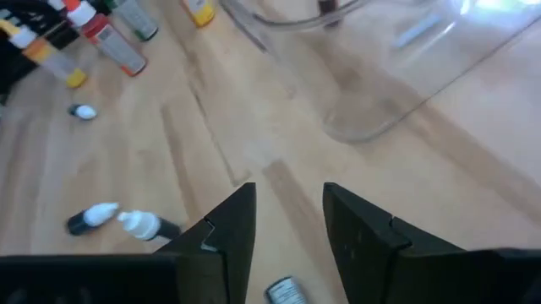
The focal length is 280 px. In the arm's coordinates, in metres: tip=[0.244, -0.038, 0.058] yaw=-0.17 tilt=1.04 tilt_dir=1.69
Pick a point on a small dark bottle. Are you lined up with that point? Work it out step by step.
Small dark bottle: at (93, 216)
Going straight down, the gripper lands at: (339, 245)
Offset right in the image ≈ -0.206 m
Offset up in the image ≈ 0.043 m
Image right, in the arm's axes = (cos(yaw), sin(yaw)) = (cos(-0.17), sin(-0.17)) = (0.986, -0.169)
Image up, in the arm's axes = (-sin(yaw), cos(yaw)) = (0.169, 0.986)
Move = offset right × image right + offset up × image up = -0.206 × (0.986, -0.169) + 0.043 × (0.169, 0.986) = (-0.196, 0.077) m
Target = tip + move = (0.244, -0.038) + (-0.196, 0.077) = (0.048, 0.039) m
Length of the move = √((-0.196)² + 0.077²) = 0.211 m
Lined up (within 0.02 m)? 0.211 ≥ 0.02, so no
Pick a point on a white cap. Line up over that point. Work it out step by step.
White cap: at (139, 222)
Going straight down, the gripper lands at: (339, 245)
Offset right in the image ≈ -0.122 m
Offset up in the image ≈ 0.019 m
Image right, in the arm's axes = (cos(yaw), sin(yaw)) = (cos(-0.17), sin(-0.17)) = (0.986, -0.169)
Image up, in the arm's axes = (-sin(yaw), cos(yaw)) = (0.169, 0.986)
Move = offset right × image right + offset up × image up = -0.122 × (0.986, -0.169) + 0.019 × (0.169, 0.986) = (-0.117, 0.039) m
Target = tip + move = (0.244, -0.038) + (-0.117, 0.039) = (0.127, 0.001) m
Length of the move = √((-0.117)² + 0.039²) = 0.123 m
Lined up already (within 0.02 m)? 0.123 ≥ 0.02, so no
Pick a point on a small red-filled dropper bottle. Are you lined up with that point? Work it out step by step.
Small red-filled dropper bottle: at (93, 24)
Going straight down, the gripper lands at: (339, 245)
Offset right in the image ≈ -0.231 m
Offset up in the image ≈ 0.261 m
Image right, in the arm's axes = (cos(yaw), sin(yaw)) = (cos(-0.17), sin(-0.17)) = (0.986, -0.169)
Image up, in the arm's axes = (-sin(yaw), cos(yaw)) = (0.169, 0.986)
Move = offset right × image right + offset up × image up = -0.231 × (0.986, -0.169) + 0.261 × (0.169, 0.986) = (-0.184, 0.296) m
Target = tip + move = (0.244, -0.038) + (-0.184, 0.296) = (0.060, 0.258) m
Length of the move = √((-0.184)² + 0.296²) = 0.349 m
Lined up (within 0.02 m)? 0.349 ≥ 0.02, so no
